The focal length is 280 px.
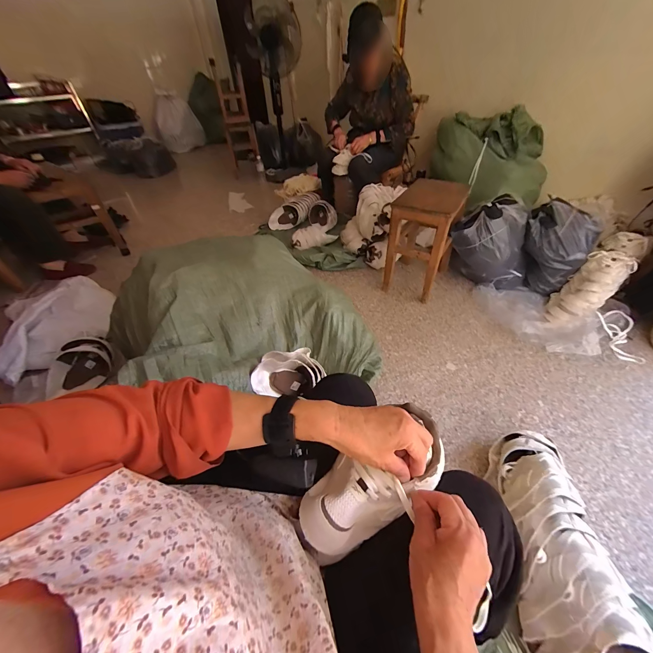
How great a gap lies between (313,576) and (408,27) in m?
2.902

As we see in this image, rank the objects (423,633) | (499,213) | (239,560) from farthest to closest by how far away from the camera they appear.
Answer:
(499,213) > (239,560) > (423,633)

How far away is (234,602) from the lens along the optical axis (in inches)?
8.02

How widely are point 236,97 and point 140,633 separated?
8.199 ft

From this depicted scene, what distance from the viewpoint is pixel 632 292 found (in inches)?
48.62

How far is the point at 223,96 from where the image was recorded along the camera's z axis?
1.964m

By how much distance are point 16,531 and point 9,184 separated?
5.934ft

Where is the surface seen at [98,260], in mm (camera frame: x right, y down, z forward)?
(-1331, -382, 1641)

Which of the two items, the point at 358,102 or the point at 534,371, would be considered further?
the point at 358,102

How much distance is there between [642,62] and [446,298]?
5.910ft

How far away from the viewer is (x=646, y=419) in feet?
2.867

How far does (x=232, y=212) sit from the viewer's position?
1.924 m

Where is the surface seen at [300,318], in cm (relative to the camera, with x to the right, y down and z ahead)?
(-8.9, -2.7, 95.1)

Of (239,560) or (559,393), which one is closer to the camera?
(239,560)

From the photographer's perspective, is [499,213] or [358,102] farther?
[358,102]

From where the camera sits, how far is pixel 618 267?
106.3 centimetres

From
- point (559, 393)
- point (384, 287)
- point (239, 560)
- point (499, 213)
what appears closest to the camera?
point (239, 560)

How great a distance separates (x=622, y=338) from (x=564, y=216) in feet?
1.727

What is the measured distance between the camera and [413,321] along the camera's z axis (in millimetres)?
1212

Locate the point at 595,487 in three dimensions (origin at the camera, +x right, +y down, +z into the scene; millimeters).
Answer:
(711, 426, 745)

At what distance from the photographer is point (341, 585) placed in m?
0.339

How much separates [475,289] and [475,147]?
0.859 metres

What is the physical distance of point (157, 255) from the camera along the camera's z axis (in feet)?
3.175
